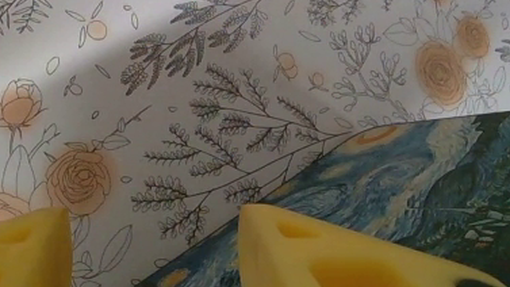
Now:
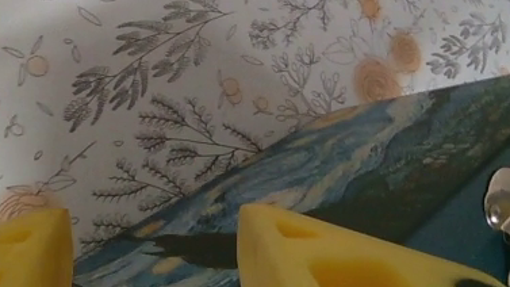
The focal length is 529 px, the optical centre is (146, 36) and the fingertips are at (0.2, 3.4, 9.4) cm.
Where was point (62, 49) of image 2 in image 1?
[122, 15]
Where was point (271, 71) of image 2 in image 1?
[328, 48]
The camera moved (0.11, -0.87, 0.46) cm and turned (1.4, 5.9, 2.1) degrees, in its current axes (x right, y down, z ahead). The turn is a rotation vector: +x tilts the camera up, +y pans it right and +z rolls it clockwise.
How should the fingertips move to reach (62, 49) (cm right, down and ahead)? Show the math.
Same point in image 1: (122, 15)
Lens distortion: small
With the camera's turn undone = (122, 15) rotated by (-1.4, -5.9, -2.1) degrees = (66, 30)
Disparity in y = 30 - 49 = -19 px
Pixels from centre = 30 - 36 = -6 px
Depth = (focal length * move down - pixels from centre * move ahead) / disparity = (529 * (-0.87) - (-6) * 0.46) / (-19) = (-460.23 - (-2.76)) / (-19) = -457.47 / (-19) = 24.1 cm
Right of the camera = (x - centre x) * depth / focal length = (62 - 146) * 24.1 / 529 = -3.8 cm
Down from the camera = (y - centre y) * depth / focal length = (49 - 36) * 24.1 / 529 = 0.6 cm
Offset = (right, down, depth) - fingertips = (-3.8, 0.6, 24.1) - (0.2, 3.4, 9.4) = (-4.0, -2.8, 14.7) cm
Is that point where the fingertips would close? no
